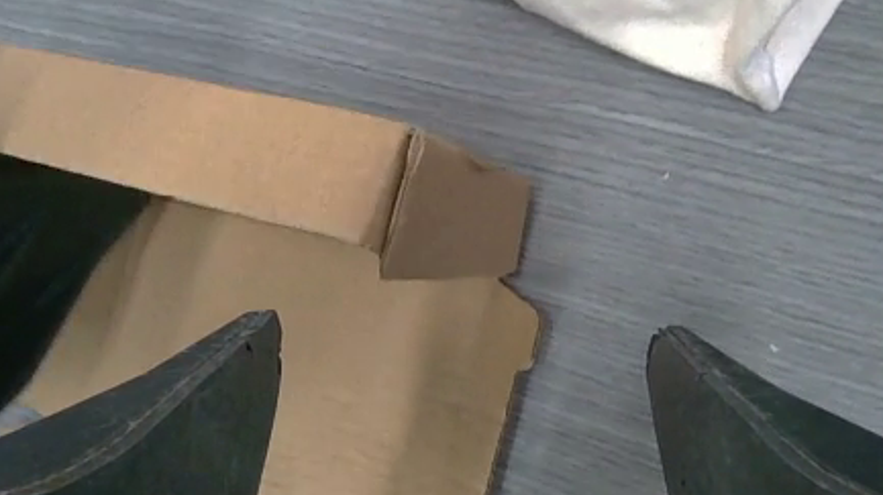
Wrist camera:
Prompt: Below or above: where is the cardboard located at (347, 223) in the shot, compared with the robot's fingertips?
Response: above

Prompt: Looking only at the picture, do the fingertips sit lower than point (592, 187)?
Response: yes

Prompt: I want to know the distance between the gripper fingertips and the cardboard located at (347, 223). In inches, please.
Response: 1.2

